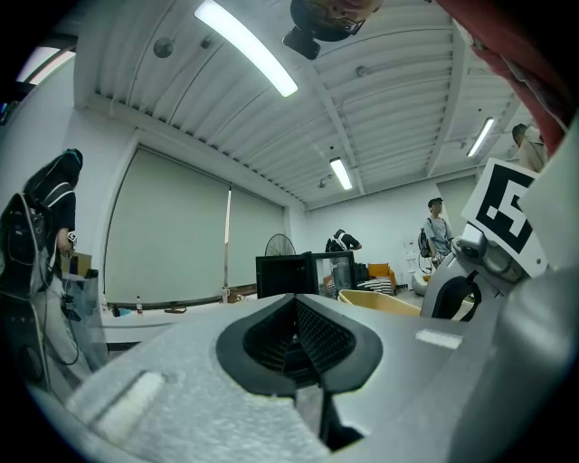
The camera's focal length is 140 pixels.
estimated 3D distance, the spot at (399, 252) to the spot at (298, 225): 2.7 m
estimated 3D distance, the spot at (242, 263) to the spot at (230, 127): 2.3 m
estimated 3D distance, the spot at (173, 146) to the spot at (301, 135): 2.0 m
